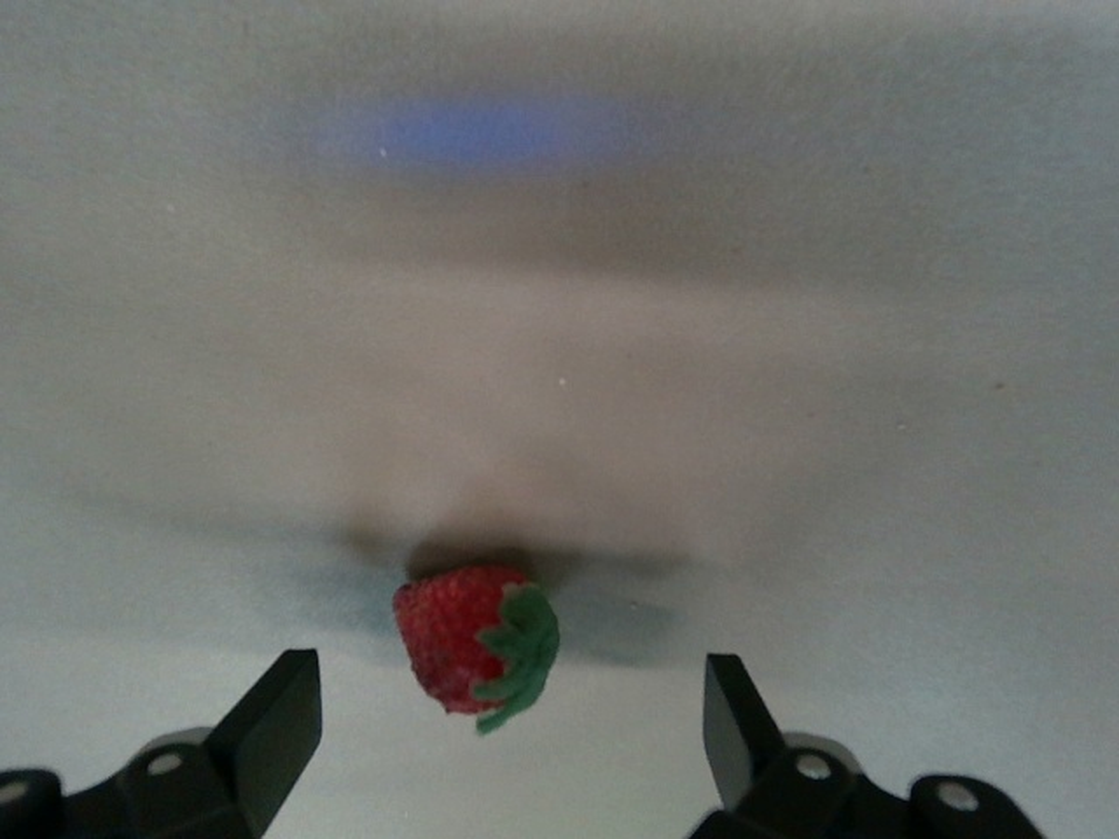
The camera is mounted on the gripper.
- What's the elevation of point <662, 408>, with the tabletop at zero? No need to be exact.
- 0 cm
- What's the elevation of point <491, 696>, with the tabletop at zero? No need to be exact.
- 3 cm
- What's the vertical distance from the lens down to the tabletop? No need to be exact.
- 11 cm
